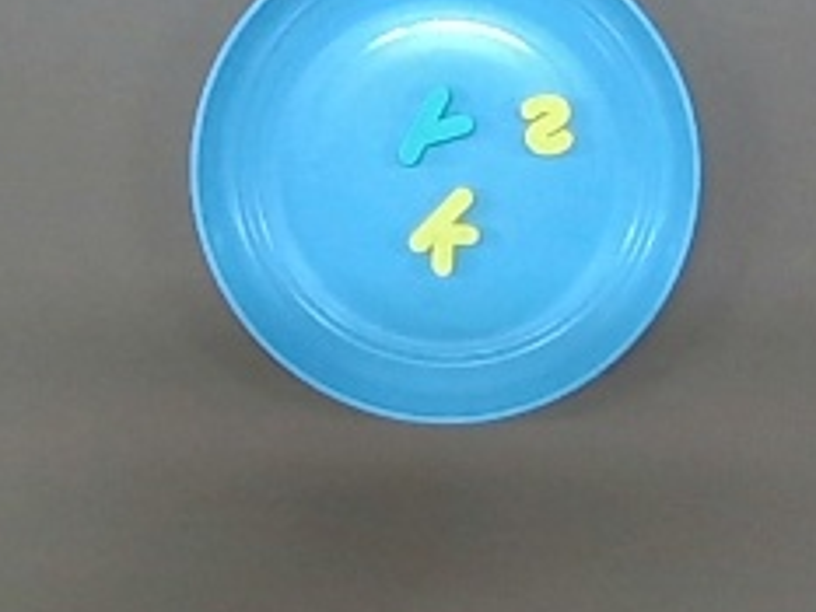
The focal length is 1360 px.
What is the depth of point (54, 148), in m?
0.550
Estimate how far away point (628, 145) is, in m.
0.536
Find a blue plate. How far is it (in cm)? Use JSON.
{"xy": [443, 155], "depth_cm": 54.1}
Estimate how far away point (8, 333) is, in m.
0.558
